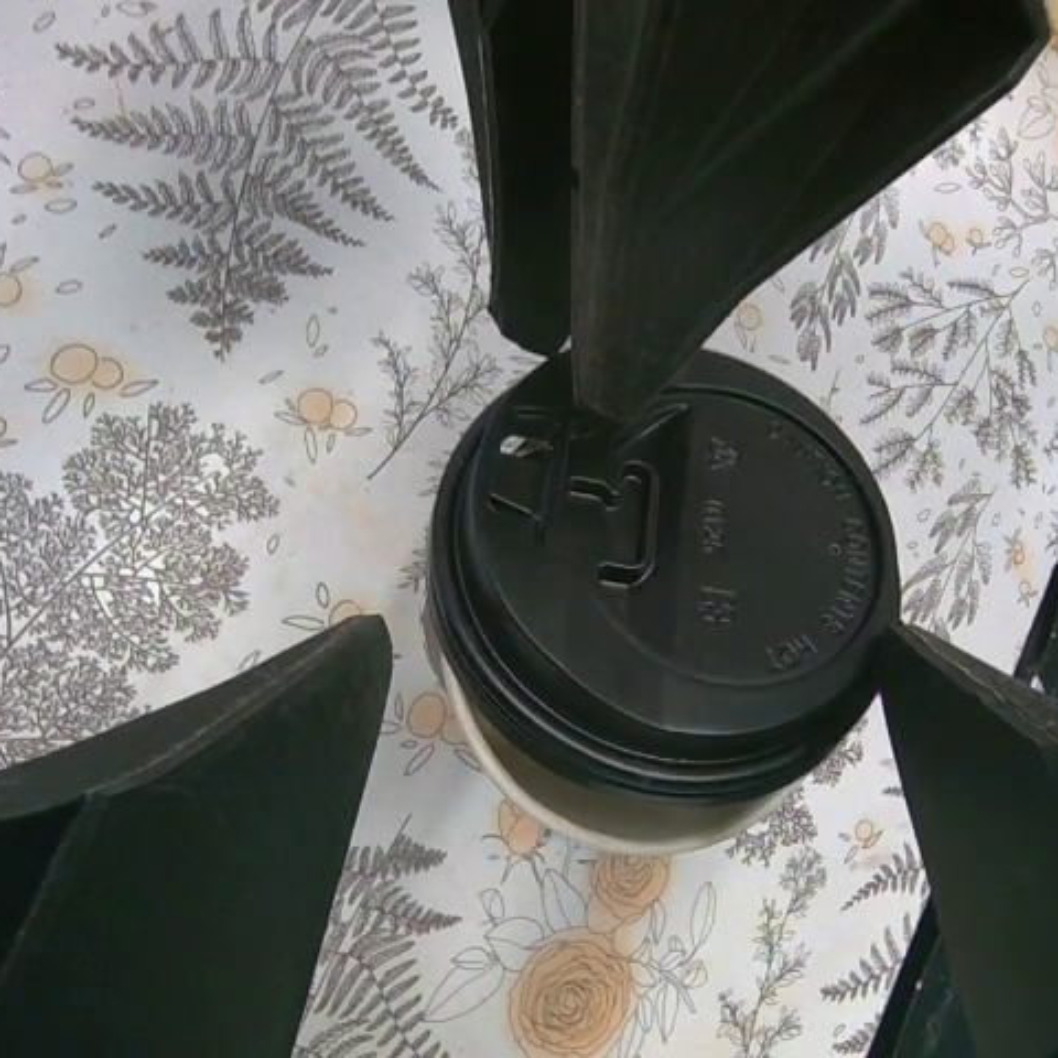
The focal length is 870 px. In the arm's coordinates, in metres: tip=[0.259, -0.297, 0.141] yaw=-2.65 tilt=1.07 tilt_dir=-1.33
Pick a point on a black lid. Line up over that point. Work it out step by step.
Black lid: at (666, 596)
Where the gripper would land: (633, 641)
Error right in the image ≈ 0.003 m
Error up in the image ≈ 0.008 m
Image right, in the arm's axes = (cos(yaw), sin(yaw)) = (cos(-2.65), sin(-2.65)) = (-0.882, -0.472)
Image up, in the arm's axes = (-sin(yaw), cos(yaw)) = (0.472, -0.882)
Move = error right · image right + error up · image up = 0.003 · (-0.882, -0.472) + 0.008 · (0.472, -0.882) = (0.001, -0.008) m
Target = tip + move = (0.259, -0.297) + (0.001, -0.008) = (0.260, -0.305) m
Distance to move = √(0.001² + (-0.008)²) = 0.008 m
Lined up already (within 0.02 m)? 0.008 < 0.02, so yes
